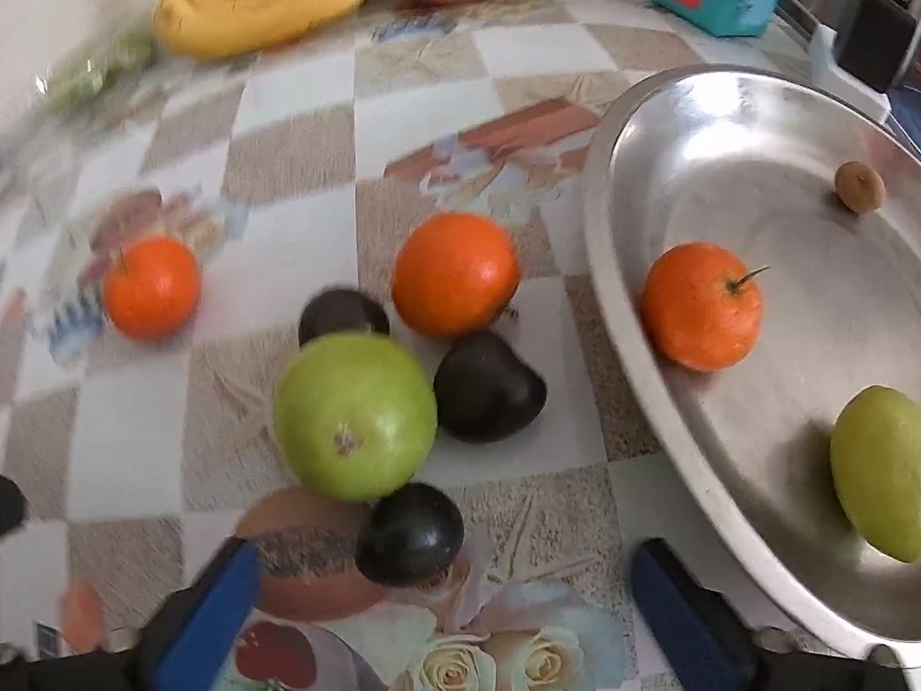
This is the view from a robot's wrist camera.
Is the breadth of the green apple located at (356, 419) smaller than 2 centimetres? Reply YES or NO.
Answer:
NO
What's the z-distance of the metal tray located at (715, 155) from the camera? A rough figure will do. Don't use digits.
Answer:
Fifteen centimetres
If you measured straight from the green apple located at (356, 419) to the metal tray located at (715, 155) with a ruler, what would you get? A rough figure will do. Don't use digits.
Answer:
Eighteen centimetres
